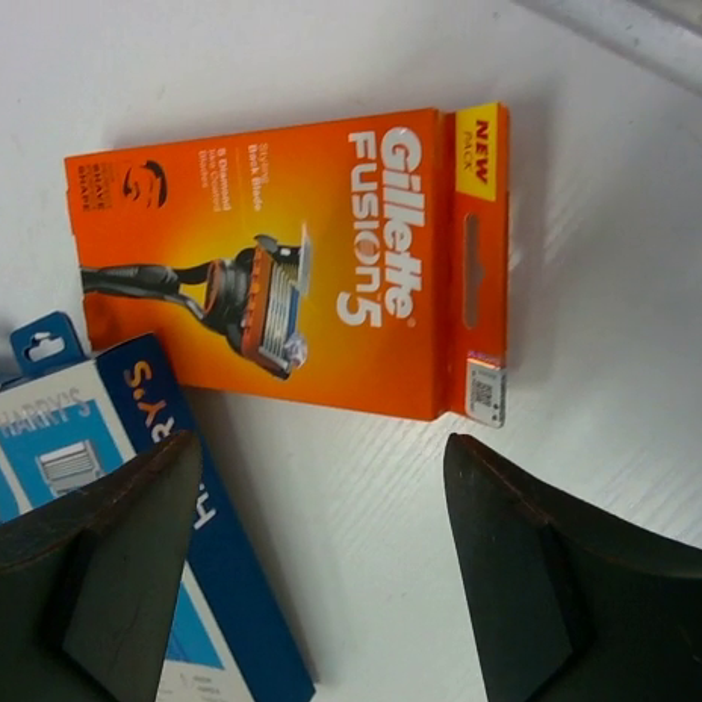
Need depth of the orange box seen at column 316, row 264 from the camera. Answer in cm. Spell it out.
twenty-one centimetres
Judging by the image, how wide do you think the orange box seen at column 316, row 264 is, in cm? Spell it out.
ten centimetres
